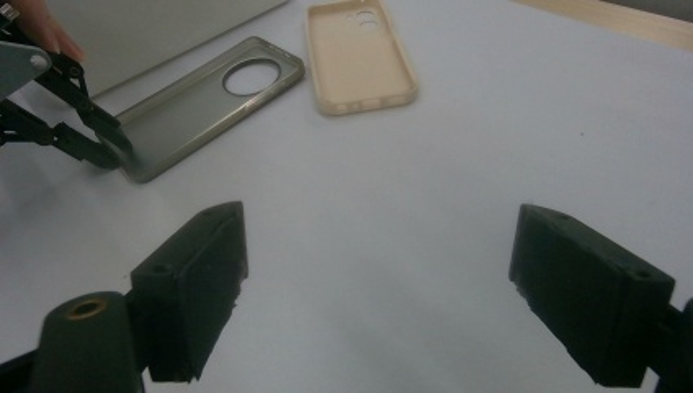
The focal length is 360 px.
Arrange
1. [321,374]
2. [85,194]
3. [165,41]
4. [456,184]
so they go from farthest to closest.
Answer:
[165,41]
[85,194]
[456,184]
[321,374]

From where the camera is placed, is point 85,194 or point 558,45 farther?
point 558,45

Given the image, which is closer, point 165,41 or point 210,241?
point 210,241

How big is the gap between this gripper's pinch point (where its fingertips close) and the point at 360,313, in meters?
0.091

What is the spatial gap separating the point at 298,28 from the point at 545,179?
27.6 centimetres

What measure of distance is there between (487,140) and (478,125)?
1.6cm

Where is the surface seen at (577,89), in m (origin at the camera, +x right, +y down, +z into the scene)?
(0.180, -0.083, 0.273)

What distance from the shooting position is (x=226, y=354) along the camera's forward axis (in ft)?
0.586

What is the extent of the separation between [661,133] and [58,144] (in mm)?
411

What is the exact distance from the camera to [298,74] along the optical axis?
0.310 metres

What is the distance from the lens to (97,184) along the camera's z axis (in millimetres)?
256

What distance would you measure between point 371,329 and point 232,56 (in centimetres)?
28.5

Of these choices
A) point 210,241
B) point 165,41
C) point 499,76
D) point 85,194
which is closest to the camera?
point 210,241

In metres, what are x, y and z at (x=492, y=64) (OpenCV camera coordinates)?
(0.125, -0.112, 0.301)

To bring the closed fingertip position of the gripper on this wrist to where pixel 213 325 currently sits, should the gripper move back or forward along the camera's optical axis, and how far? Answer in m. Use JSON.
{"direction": "back", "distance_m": 0.037}

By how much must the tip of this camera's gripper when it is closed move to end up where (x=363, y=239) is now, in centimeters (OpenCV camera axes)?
(0.2, 1.9, 9.9)

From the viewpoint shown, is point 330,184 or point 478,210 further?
point 330,184

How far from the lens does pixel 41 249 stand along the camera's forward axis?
22.6 cm

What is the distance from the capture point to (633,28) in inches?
13.75

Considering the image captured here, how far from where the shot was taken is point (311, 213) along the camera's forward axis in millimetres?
226

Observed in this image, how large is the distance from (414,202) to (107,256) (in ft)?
0.638

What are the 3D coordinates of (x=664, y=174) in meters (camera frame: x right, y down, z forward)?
(0.198, -0.014, 0.219)

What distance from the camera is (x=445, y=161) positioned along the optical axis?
0.242 metres

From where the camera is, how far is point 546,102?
0.877 feet

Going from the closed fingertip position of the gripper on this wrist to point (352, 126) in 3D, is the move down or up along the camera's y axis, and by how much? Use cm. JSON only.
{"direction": "up", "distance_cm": 5.9}

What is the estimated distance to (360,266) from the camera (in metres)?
0.201

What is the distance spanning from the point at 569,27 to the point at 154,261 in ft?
1.289
